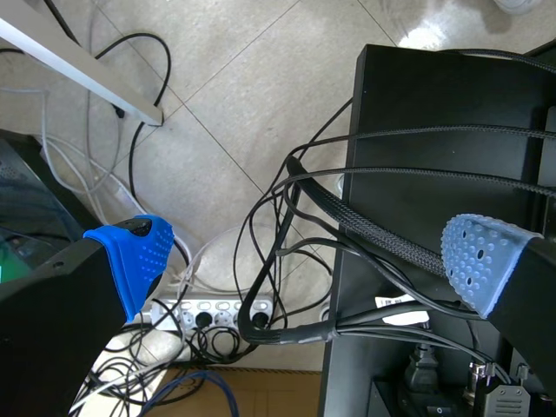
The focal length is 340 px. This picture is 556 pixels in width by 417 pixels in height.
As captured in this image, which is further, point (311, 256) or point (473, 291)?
point (311, 256)

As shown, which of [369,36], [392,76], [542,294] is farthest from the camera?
[369,36]

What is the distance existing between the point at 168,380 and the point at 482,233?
823mm

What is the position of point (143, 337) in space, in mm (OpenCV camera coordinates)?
(-321, 287, 797)

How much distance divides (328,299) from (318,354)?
0.135 metres

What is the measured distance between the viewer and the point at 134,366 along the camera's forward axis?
2.610 feet

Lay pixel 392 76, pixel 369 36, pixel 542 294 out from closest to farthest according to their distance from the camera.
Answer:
1. pixel 542 294
2. pixel 392 76
3. pixel 369 36

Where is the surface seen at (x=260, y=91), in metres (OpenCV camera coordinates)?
(-0.047, -0.283, 0.777)

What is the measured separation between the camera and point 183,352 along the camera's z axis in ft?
2.630

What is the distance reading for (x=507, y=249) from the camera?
0.262ft

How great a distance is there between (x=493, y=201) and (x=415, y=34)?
628mm

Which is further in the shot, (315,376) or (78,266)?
(315,376)

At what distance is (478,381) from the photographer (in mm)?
266

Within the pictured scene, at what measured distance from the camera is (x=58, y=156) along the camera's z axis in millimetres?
781

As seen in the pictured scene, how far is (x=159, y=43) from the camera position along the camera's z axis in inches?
30.13

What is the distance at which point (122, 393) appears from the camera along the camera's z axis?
31.18 inches

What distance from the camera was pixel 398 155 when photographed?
0.972ft

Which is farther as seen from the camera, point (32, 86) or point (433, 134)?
point (32, 86)

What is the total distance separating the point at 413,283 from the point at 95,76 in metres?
0.476

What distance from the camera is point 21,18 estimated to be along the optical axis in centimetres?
32.0

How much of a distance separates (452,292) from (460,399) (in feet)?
0.287

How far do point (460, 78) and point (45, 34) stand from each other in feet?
1.357

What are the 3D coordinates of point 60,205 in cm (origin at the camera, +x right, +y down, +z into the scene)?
(-45.2, -2.1, 69.4)
